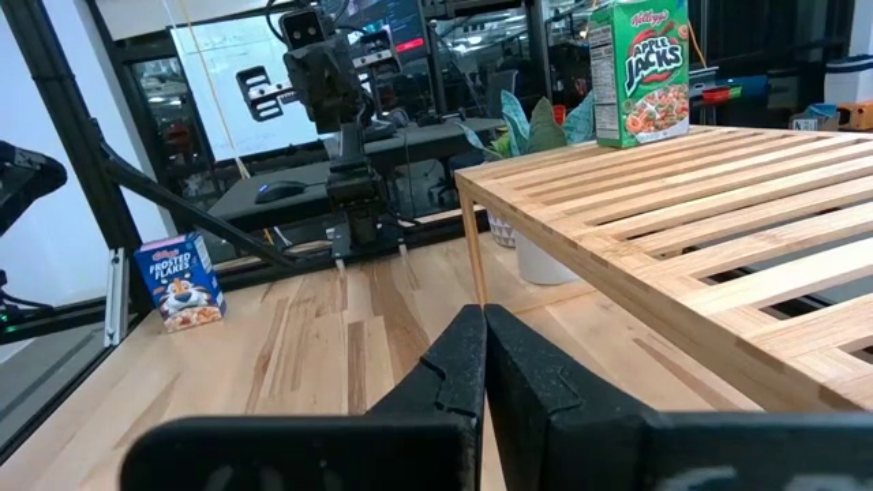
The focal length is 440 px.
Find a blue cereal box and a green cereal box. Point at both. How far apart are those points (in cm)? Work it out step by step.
Blue cereal box: pixel (173, 261), depth ≈ 58.5 cm
Green cereal box: pixel (637, 32), depth ≈ 38.0 cm
Difference across the image ≈ 56.6 cm
Depth difference = 58.5 - 38.0 = 20.5 cm
Total distance = sqrt(difference across the image^2 + depth difference^2) = sqrt(56.6^2 + 20.5^2) = 60.2 cm
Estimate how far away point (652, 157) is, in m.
0.356
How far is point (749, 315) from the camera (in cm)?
13.7
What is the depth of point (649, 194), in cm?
27.3
